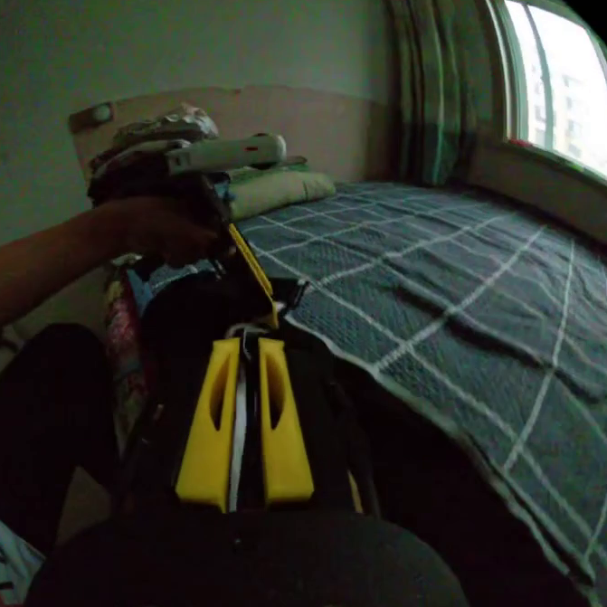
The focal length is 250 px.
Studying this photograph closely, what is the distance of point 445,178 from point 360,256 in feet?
5.377

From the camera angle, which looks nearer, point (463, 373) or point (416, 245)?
point (463, 373)

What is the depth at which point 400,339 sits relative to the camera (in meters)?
0.377

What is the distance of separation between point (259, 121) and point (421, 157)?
1.129 meters

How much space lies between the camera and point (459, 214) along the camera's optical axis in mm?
1077

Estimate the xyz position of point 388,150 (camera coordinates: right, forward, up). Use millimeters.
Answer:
(703, 1829, 1206)

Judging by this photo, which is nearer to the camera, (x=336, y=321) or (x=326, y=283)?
(x=336, y=321)

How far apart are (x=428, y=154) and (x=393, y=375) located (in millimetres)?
1884

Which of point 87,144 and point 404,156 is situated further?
point 404,156

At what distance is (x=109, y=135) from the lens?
79.7 cm

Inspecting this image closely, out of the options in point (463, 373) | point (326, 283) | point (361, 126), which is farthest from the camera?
point (361, 126)

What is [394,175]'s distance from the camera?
1.875m

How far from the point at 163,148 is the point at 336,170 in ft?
4.394

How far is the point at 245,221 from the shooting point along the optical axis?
1002mm

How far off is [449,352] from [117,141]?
1006 mm

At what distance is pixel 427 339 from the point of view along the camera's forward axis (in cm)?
37.6

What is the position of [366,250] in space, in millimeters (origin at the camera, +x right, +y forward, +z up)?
(171, 682, 144)

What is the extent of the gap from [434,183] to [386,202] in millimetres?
820

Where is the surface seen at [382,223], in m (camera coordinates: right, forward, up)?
(0.283, 0.890, 0.284)

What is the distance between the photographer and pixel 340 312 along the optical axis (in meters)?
0.436

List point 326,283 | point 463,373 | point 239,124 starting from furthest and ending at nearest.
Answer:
point 239,124, point 326,283, point 463,373

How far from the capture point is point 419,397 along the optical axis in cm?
28.7

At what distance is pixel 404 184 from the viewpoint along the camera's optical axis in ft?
5.728
